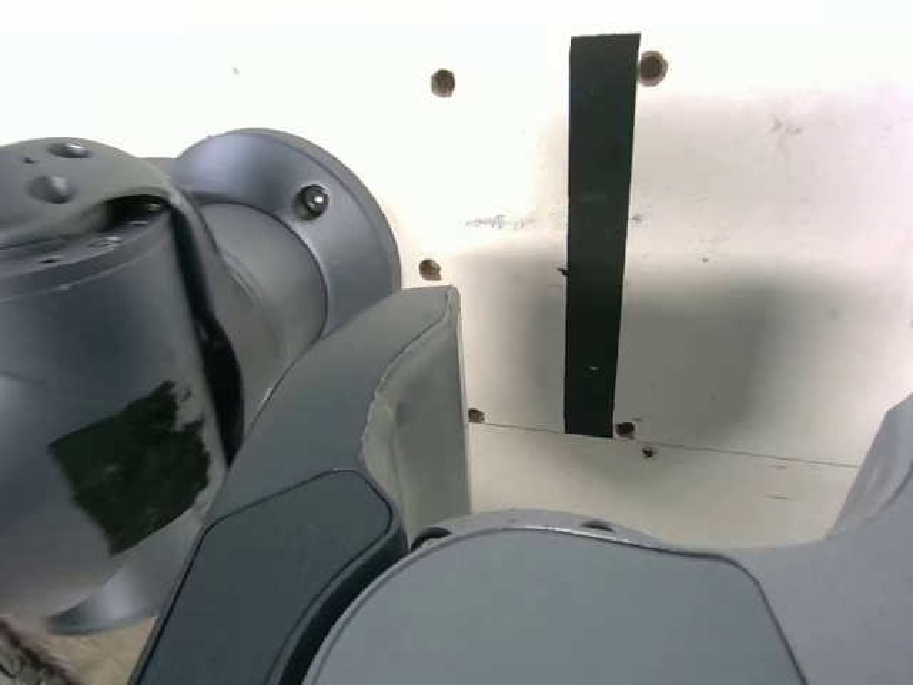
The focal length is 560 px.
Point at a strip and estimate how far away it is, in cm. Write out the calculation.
Pixel: (599, 236)
Edge pixels: (580, 434), (605, 35)
Span in the image = √((605 − 580)² + (434 − 35)²) = 400 px
Physical span ≈ 14.8 cm
Distance from the camera = focal length × physical span / span in the image = 560 × 14.8 / 400 = 20.7 cm
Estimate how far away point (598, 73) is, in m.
0.17
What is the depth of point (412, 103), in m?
0.19
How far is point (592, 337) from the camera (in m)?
0.21
